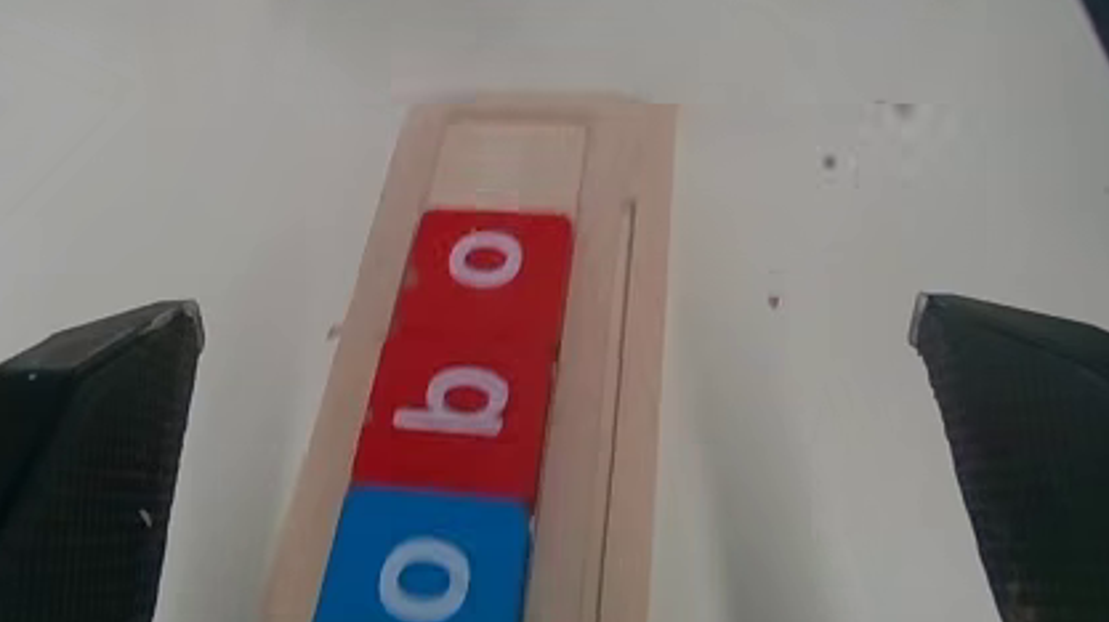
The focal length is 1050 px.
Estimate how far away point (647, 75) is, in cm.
24.4
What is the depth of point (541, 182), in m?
0.199
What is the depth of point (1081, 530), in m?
0.076
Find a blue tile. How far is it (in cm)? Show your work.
Pixel: (426, 575)
Endpoints: (326, 575), (521, 602)
Size in pixels = √((521 − 326)² + (602 − 575)²) = 197 px
Real size ≈ 2.8 cm
Distance = focal length × real size ÷ size in pixels = 1050 × 2.8 ÷ 197 = 14.9 cm
